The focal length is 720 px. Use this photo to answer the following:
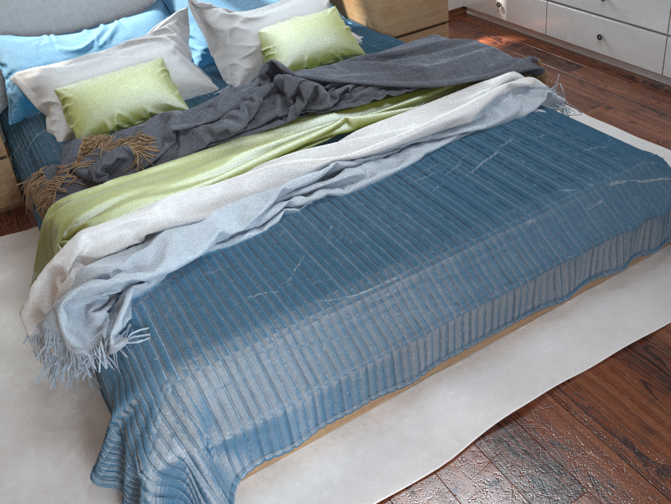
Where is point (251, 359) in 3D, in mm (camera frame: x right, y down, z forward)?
(-210, 263, 1854)

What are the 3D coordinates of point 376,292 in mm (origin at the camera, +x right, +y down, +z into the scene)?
(113, 107, 1996)

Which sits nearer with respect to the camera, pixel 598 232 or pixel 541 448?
pixel 541 448

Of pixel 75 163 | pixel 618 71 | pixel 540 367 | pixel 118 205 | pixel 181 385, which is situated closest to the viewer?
pixel 181 385

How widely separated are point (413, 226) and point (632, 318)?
0.71 m

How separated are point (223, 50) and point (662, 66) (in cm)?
212

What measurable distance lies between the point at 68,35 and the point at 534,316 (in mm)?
2392

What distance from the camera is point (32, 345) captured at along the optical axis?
7.22 ft

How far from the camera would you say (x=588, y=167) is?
237 centimetres

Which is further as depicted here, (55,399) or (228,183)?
(228,183)

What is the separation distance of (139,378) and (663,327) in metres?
1.50

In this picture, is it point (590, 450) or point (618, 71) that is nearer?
point (590, 450)

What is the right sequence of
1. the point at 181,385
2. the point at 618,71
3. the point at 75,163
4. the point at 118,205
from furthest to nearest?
the point at 618,71, the point at 75,163, the point at 118,205, the point at 181,385

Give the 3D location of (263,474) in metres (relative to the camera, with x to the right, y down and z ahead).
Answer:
(-0.18, 0.55, 1.91)

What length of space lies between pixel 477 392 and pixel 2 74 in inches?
104

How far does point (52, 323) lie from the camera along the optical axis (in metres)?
1.97

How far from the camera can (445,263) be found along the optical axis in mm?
2072

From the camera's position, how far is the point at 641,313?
2.23 m

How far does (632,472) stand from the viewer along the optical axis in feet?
6.02

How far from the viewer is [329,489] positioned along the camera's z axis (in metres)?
1.86

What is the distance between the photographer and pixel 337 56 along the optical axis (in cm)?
322

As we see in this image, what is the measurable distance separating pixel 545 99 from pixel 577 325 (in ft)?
3.16

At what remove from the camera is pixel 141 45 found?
10.1 feet
